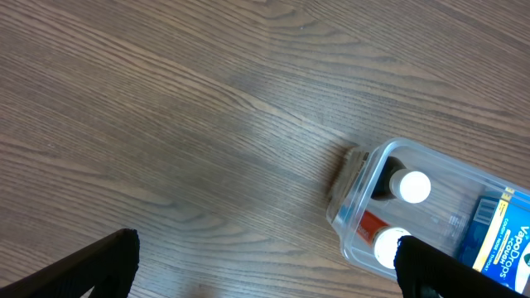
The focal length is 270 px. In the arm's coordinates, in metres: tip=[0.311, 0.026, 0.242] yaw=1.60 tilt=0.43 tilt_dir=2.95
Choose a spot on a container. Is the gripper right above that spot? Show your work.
Container: pixel (436, 218)
Spot straight below the gripper: (246, 167)
Error right in the image ≈ 0.264 m
Error up in the image ≈ -0.073 m
Image right, in the arm's axes = (cos(yaw), sin(yaw)) = (cos(1.60), sin(1.60)) = (-0.029, 1.000)
Image up, in the arm's axes = (-sin(yaw), cos(yaw)) = (-1.000, -0.029)
Move = error right × image right + error up × image up = 0.264 × (-0.029, 1.000) + (-0.073) × (-1.000, -0.029) = (0.065, 0.266) m
Goal = tip + move = (0.311, 0.026) + (0.065, 0.266) = (0.376, 0.292) m
Distance to move = √(0.065² + 0.266²) = 0.274 m
Lined up (within 0.02 m)? 0.274 ≥ 0.02, so no
